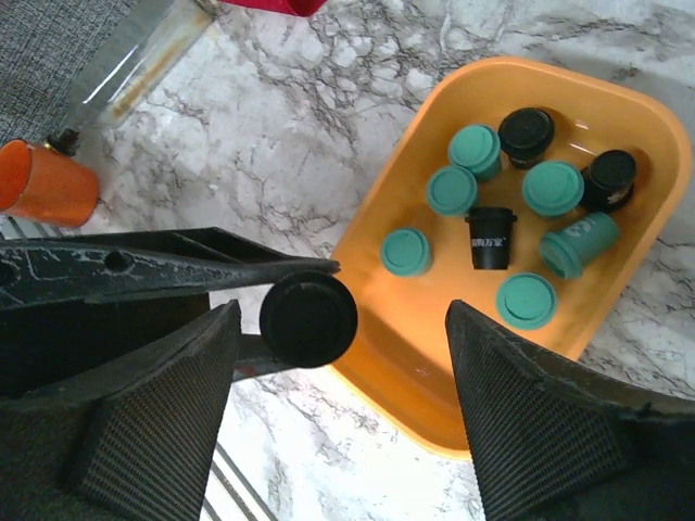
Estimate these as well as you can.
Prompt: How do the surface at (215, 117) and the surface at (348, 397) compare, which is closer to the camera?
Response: Closer: the surface at (348, 397)

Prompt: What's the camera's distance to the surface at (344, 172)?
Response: I'd say 38.8 cm.

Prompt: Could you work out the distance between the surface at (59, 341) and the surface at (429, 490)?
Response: Looks like 26.5 cm.

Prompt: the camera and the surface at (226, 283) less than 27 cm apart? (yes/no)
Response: Yes

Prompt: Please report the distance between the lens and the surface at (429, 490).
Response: It's 31.1 cm away.

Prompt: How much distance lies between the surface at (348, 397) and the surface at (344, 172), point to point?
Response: Looks like 19.7 cm.

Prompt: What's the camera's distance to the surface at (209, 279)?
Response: About 15.5 cm from the camera.

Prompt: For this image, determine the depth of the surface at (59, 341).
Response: That's 15.6 cm.

